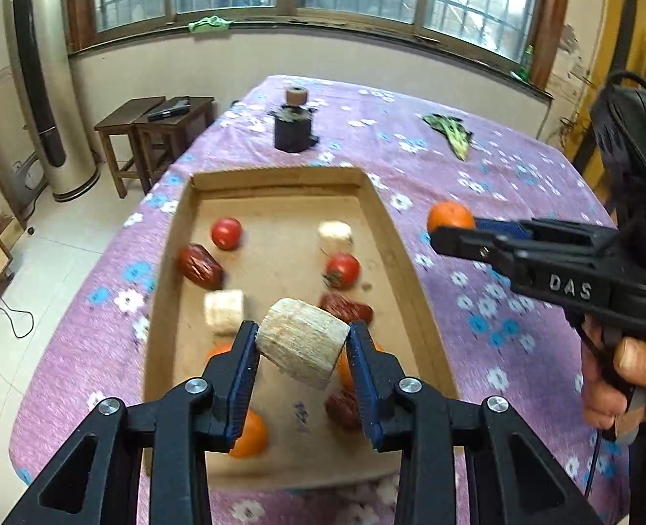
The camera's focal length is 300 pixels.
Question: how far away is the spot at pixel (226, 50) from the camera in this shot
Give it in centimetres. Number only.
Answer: 111.5

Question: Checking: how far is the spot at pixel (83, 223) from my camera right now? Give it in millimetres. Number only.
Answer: 1241

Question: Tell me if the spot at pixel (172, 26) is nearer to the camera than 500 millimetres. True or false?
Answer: False

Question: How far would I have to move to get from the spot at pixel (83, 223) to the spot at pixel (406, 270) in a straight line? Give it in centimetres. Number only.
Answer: 170.2

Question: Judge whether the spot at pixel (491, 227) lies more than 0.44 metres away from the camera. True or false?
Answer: False

